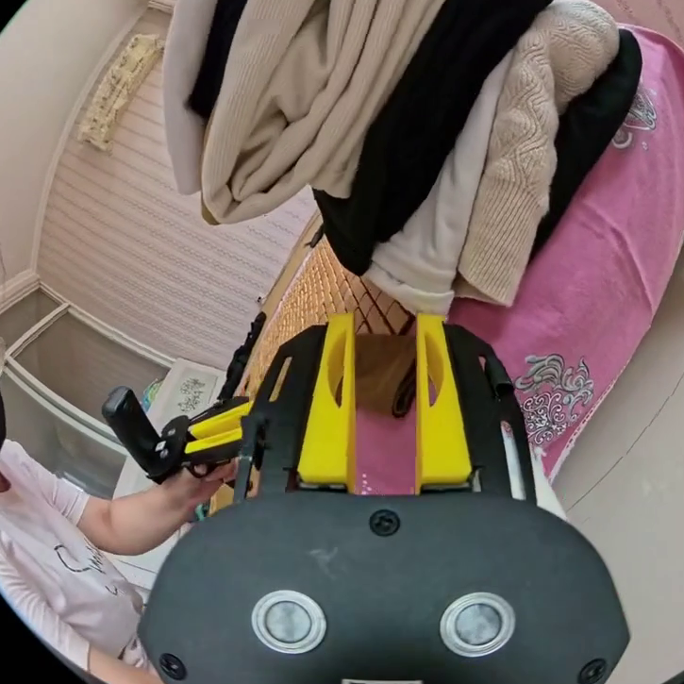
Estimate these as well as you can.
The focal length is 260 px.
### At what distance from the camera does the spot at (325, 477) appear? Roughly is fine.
about 63 millimeters

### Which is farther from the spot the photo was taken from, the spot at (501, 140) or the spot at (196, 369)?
the spot at (196, 369)

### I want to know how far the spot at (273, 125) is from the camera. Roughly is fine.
about 136 millimeters

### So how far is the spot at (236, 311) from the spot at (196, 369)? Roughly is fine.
about 723 millimeters

